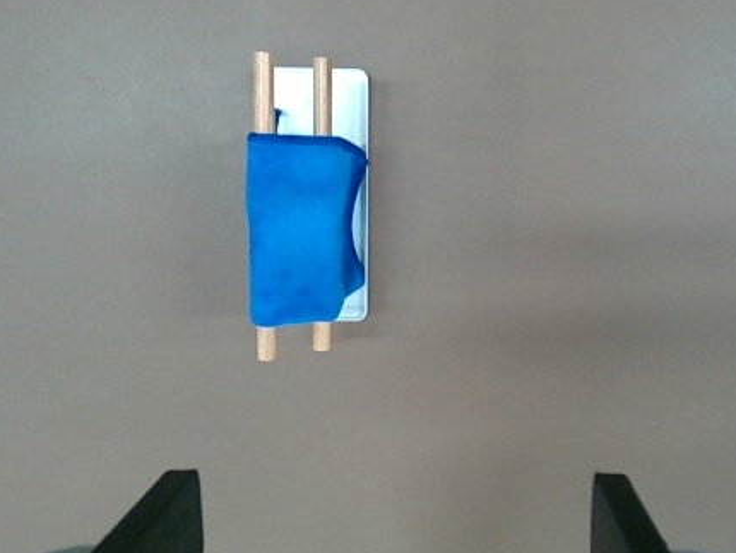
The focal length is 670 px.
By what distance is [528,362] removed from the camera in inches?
25.78

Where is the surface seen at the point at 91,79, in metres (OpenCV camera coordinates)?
(-0.254, -0.183, 0.637)

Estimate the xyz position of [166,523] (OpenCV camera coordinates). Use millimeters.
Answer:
(-40, 49, 138)

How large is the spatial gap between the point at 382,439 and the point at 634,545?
1.889 ft

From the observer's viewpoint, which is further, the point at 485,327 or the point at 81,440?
the point at 81,440

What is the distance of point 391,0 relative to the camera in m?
0.61

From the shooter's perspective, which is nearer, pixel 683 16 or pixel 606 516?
pixel 606 516

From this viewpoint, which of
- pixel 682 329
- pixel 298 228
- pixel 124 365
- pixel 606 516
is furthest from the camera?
pixel 124 365

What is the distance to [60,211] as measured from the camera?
0.66m

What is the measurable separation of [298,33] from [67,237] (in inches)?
11.57

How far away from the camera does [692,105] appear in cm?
60.2

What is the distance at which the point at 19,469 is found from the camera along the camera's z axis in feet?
2.32

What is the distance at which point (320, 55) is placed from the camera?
619mm

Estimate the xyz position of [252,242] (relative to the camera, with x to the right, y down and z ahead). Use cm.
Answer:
(-8.8, -2.7, 52.3)

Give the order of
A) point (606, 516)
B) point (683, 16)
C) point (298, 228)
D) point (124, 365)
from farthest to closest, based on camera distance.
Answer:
1. point (124, 365)
2. point (683, 16)
3. point (298, 228)
4. point (606, 516)

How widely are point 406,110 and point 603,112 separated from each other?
188 mm

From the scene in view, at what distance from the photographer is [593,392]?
2.151 feet

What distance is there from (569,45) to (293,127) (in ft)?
0.88

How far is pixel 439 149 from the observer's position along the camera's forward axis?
62.6 cm

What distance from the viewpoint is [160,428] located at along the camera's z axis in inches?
27.21

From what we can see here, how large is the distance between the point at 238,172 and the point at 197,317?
0.486ft

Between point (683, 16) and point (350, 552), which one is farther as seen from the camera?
point (350, 552)

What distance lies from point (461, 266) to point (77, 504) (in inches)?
18.06
